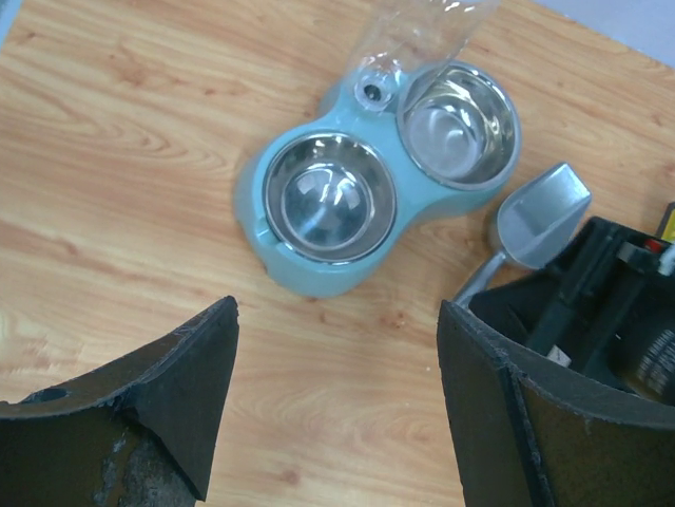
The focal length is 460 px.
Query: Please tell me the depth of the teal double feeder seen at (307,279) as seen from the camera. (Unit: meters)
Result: 0.399 meters, roughly.
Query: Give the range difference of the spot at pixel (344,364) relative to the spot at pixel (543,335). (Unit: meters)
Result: Around 0.170 meters deeper.
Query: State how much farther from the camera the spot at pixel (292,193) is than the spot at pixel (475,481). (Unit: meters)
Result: 0.313 meters more distance.
